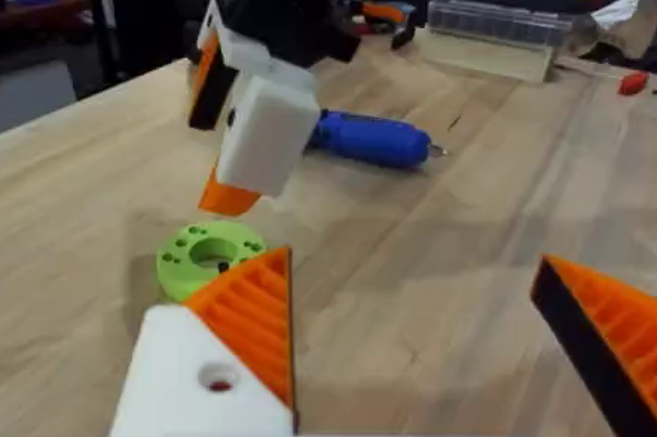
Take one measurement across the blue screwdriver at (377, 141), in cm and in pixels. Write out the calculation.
Real span ≈ 4.7 cm
Edges: (374, 164), (382, 119)
Span in the image = √((382 − 374)² + (164 − 119)²) = 46 px
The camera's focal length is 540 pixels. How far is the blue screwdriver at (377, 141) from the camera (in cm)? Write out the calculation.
Depth = focal length × real span ÷ span in the image = 540 × 4.7 ÷ 46 = 55.2 cm
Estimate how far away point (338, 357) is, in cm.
37.0
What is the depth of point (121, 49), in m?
2.653
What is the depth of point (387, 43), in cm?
89.0
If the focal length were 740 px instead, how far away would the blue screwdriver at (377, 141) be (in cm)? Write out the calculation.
Depth = focal length × real span ÷ span in the image = 740 × 4.7 ÷ 46 = 75.6 cm
